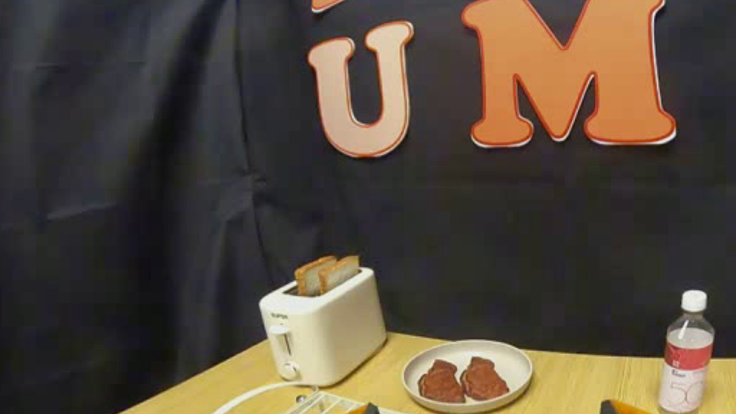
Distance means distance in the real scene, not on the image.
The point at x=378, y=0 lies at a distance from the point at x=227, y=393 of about 887 millimetres.
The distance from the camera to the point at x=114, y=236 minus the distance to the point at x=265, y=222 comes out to -228 millimetres.
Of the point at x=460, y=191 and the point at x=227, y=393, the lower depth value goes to the point at x=227, y=393.
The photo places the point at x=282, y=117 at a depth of 1096 millimetres.
